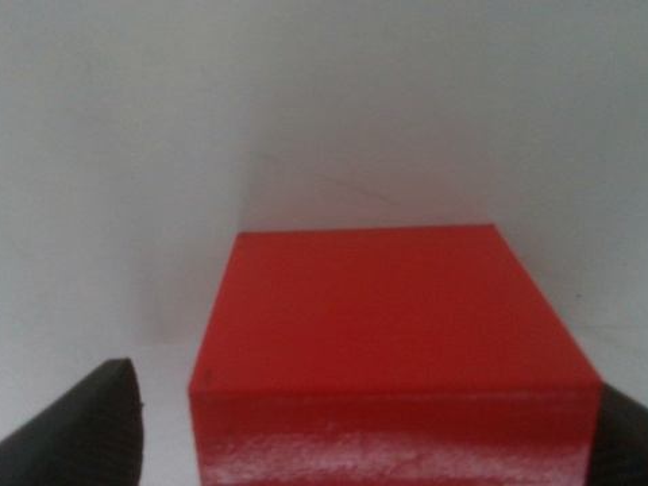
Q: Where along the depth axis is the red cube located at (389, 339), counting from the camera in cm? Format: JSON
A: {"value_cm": 8.5}
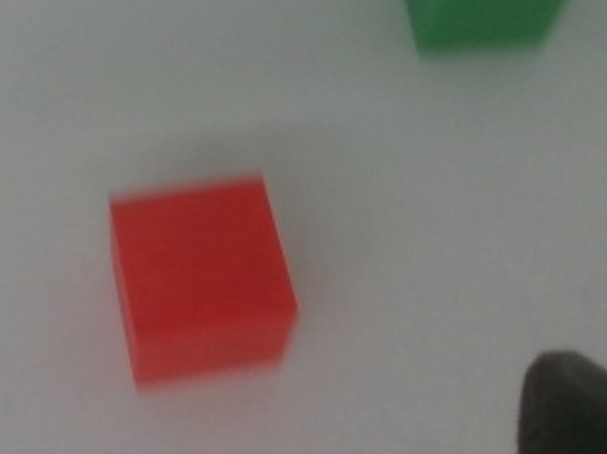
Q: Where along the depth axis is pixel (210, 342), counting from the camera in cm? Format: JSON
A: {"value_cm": 34.0}
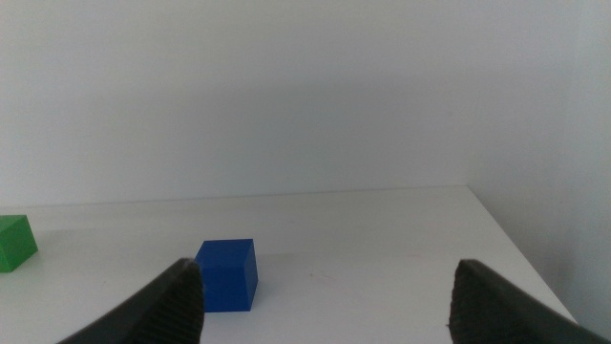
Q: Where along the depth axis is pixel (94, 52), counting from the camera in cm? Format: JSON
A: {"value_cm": 61.4}
